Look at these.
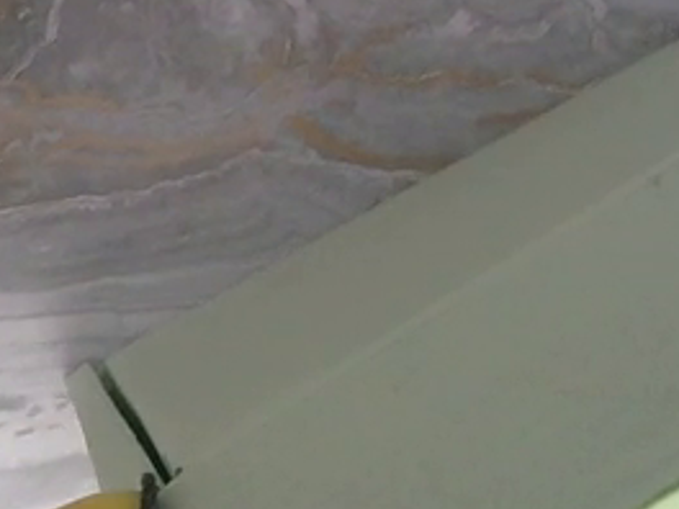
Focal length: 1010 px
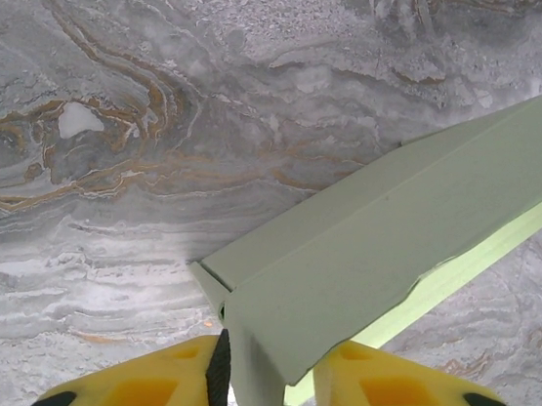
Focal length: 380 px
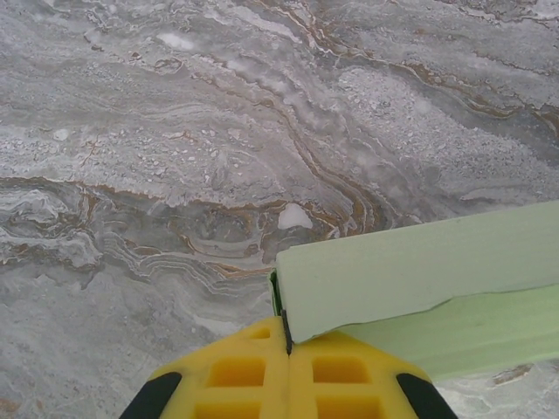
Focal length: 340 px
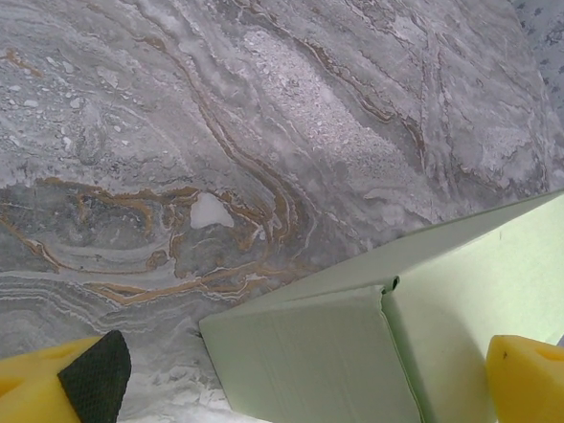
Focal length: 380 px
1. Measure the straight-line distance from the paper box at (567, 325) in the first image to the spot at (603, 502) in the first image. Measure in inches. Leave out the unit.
0.8
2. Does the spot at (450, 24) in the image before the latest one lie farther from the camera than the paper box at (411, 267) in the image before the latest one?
Yes.
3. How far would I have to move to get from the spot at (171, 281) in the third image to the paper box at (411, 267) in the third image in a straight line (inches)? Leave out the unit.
6.2
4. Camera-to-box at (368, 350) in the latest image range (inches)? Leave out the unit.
3.5
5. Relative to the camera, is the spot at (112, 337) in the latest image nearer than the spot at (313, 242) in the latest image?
Yes.
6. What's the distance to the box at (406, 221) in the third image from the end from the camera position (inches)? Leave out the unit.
4.2
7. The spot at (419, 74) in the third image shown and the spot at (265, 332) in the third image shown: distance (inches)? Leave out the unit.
9.7
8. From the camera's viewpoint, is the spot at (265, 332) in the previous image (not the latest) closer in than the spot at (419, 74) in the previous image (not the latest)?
Yes.
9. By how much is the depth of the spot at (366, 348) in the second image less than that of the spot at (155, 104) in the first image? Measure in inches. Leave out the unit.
4.4
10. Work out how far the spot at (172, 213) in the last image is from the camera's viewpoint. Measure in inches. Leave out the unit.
6.6
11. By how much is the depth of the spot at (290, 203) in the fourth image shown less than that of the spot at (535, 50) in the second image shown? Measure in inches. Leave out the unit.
2.8
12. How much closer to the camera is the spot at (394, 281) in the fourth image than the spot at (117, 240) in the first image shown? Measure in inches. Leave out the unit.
4.1
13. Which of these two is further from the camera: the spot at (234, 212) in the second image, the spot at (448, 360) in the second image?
spot at (448, 360) in the second image
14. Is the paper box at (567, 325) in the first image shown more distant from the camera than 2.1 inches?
Yes.
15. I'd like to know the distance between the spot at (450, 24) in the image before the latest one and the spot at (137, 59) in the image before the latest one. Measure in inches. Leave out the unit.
10.0
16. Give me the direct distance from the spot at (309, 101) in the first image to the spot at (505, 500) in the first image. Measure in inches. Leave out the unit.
5.2
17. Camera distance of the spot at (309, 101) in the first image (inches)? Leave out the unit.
7.9
